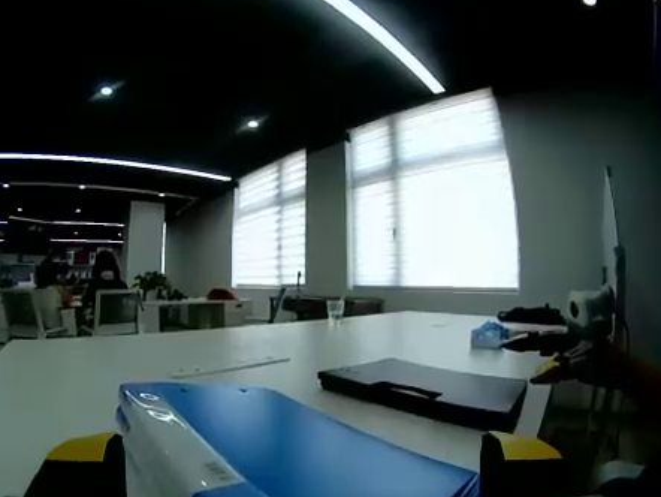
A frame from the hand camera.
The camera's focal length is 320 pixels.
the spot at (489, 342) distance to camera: 33 inches
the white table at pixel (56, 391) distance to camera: 14 inches
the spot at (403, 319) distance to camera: 64 inches
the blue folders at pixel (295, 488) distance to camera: 7 inches
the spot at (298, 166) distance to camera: 167 inches
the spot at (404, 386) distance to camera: 18 inches
